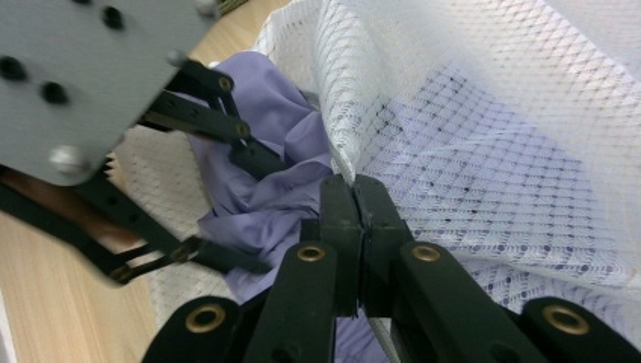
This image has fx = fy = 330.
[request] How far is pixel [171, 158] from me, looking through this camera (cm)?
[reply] 22.8 cm
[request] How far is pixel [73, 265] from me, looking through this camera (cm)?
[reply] 21.8 cm
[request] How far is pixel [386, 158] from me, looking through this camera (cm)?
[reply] 18.3 cm
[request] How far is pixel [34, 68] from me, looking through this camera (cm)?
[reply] 6.0 cm
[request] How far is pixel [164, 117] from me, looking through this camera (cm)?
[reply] 13.4 cm
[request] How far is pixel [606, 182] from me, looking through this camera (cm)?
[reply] 18.7 cm
